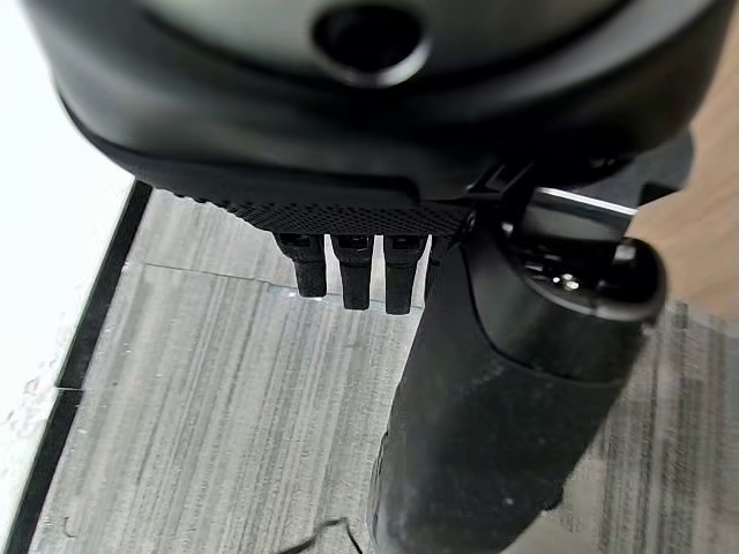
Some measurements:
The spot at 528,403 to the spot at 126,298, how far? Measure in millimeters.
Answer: ~874 millimeters
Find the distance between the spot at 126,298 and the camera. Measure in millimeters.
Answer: It's roughly 736 millimeters from the lens.
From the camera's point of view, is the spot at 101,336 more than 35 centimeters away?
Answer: Yes
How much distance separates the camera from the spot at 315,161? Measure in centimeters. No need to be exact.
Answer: Somewhere near 6 centimeters.
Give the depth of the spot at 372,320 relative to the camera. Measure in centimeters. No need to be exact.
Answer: 68 centimeters or so.
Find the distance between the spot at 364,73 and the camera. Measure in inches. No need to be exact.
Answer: 2 inches.
